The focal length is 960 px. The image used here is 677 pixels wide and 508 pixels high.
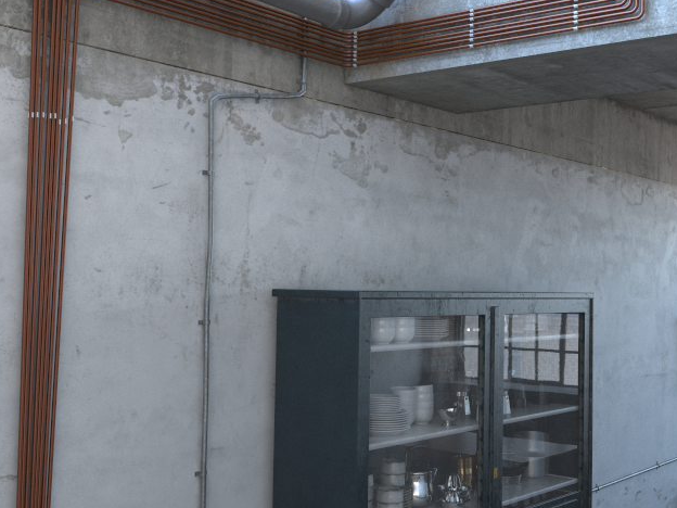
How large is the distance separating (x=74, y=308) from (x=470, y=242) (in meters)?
2.91

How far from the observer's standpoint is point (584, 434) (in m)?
6.12

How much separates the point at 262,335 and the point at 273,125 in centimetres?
106

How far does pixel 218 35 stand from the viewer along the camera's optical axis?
183 inches

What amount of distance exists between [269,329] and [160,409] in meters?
0.74

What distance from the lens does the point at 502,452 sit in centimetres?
544

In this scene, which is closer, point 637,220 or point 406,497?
point 406,497

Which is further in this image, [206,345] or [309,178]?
[309,178]

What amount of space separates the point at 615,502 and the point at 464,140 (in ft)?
11.5

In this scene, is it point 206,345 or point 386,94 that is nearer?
point 206,345

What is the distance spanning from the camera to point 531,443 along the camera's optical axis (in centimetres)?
567

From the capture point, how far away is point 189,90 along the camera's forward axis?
177 inches

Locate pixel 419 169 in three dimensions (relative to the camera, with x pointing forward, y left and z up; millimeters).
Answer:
(5805, -490, 509)

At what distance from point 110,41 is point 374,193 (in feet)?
6.05

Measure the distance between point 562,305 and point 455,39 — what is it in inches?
78.0

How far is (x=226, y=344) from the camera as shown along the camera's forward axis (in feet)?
15.3

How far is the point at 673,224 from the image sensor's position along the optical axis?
8682mm

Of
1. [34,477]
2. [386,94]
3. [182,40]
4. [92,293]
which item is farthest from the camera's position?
[386,94]

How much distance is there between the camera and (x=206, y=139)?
15.0ft

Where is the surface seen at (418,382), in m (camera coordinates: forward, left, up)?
(4.85, -0.40, -0.65)

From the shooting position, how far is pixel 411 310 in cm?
478

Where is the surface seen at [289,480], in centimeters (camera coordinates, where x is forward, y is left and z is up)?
(472, 24, -110)

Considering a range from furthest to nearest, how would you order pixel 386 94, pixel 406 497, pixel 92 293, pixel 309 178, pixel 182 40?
pixel 386 94
pixel 309 178
pixel 406 497
pixel 182 40
pixel 92 293
